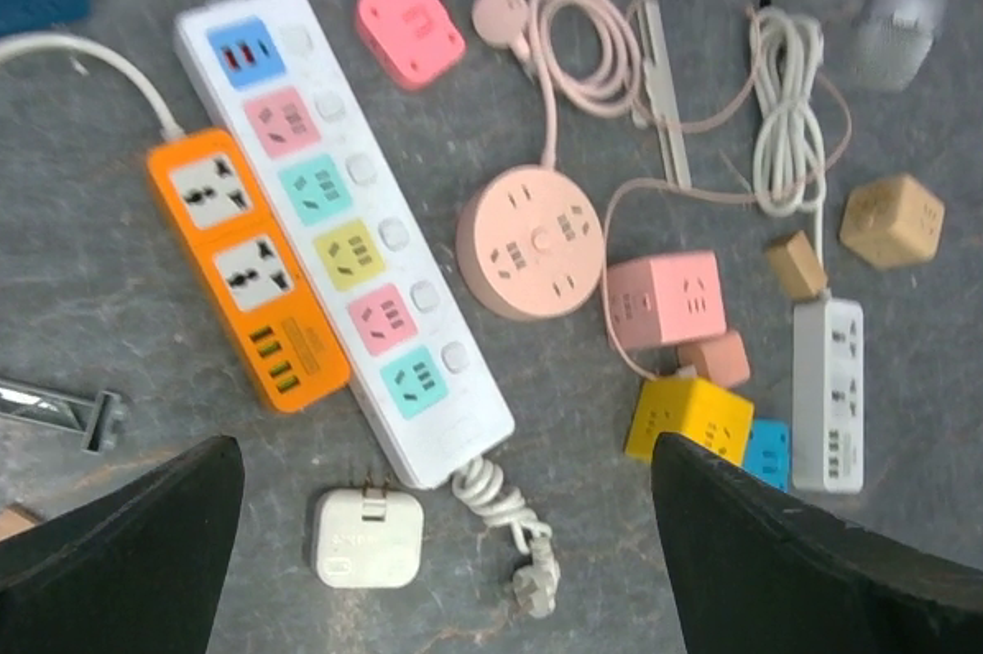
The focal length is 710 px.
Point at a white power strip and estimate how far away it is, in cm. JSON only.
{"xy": [827, 321], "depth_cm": 58.3}
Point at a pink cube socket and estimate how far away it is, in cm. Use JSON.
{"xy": [661, 286], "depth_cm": 47.3}
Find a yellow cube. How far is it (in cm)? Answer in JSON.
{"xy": [691, 409], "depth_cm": 48.8}
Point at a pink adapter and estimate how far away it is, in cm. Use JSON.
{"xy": [415, 41], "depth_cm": 45.7}
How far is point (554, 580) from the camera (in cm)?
47.1
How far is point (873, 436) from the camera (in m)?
0.64
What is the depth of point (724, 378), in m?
0.53
